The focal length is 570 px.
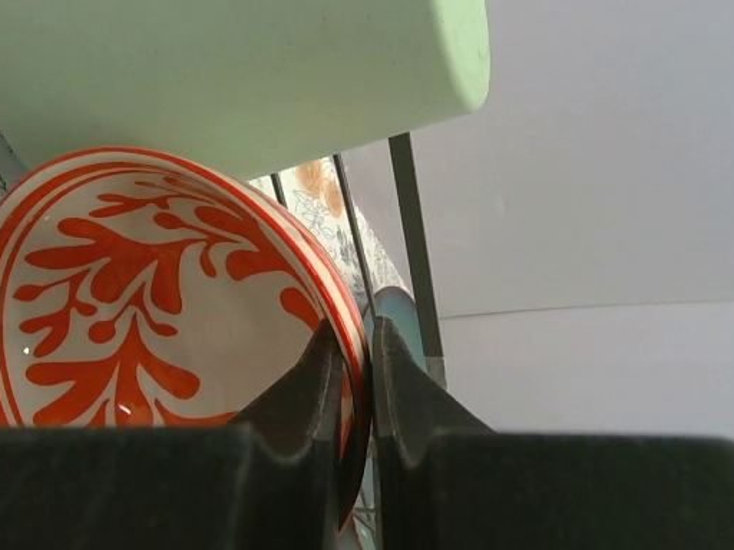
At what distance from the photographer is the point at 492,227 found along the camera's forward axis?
506 millimetres

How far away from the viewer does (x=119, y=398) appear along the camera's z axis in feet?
0.582

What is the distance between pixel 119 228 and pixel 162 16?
0.061m

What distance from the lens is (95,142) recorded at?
160 millimetres

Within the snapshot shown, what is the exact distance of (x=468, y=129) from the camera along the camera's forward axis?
0.413m

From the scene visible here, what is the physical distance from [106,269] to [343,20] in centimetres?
10.5

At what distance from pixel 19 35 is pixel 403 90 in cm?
10.6

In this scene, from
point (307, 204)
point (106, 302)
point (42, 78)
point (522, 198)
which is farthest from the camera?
point (522, 198)

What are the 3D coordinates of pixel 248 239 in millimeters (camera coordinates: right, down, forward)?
(-34, -10, 162)

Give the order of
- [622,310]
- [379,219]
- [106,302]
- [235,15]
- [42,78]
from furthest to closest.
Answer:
[622,310] → [379,219] → [106,302] → [42,78] → [235,15]

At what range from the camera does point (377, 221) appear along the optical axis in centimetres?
51.1

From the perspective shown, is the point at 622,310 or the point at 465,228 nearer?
the point at 465,228

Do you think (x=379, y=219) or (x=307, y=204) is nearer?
(x=307, y=204)

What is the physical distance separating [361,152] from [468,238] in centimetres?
14.1

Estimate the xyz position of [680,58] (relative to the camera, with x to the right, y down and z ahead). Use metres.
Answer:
(0.193, -0.134, 0.341)

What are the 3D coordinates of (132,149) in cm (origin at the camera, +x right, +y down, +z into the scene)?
(-5.4, -2.9, 12.8)

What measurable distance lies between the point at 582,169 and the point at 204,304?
1.135 ft

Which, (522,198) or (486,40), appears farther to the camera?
(522,198)

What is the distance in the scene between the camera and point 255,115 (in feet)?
0.476

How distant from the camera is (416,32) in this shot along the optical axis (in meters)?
0.123

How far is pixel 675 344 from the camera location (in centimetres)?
54.0

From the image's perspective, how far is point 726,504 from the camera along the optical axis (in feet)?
0.107

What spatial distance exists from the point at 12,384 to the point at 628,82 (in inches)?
14.66
